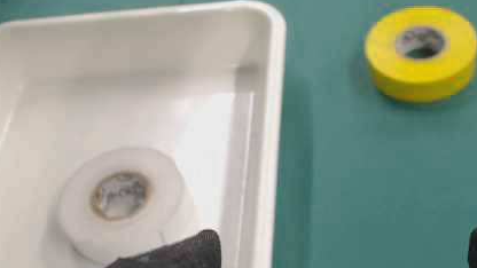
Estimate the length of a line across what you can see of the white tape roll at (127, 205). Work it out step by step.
Real size ~ 7.7 cm
Edge pixels: (61, 224), (184, 182)
Size in pixels = sqrt((184 - 61)**2 + (224 - 182)**2) = 130 px
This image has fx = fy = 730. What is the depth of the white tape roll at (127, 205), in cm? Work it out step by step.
Distance from the camera = focal length * real size / size in pixels = 730 * 7.7 / 130 = 43.2 cm
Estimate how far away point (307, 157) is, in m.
0.474
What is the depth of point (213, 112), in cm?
50.7
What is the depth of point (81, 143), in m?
0.500
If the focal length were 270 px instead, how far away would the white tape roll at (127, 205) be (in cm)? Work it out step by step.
Distance from the camera = focal length * real size / size in pixels = 270 * 7.7 / 130 = 16.0 cm
